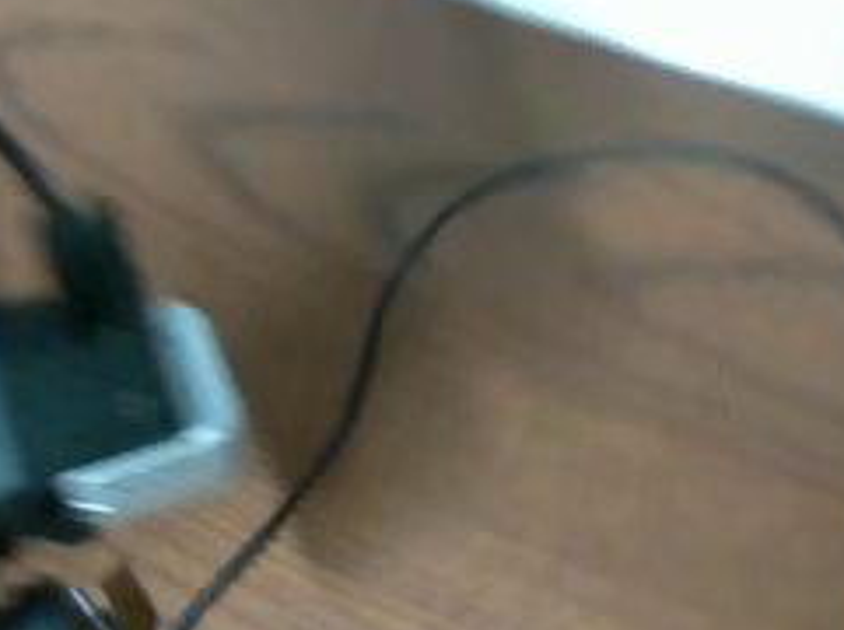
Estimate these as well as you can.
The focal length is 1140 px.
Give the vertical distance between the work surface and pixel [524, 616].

0 centimeters

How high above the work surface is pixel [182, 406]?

21 centimeters

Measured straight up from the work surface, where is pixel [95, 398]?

21 centimeters

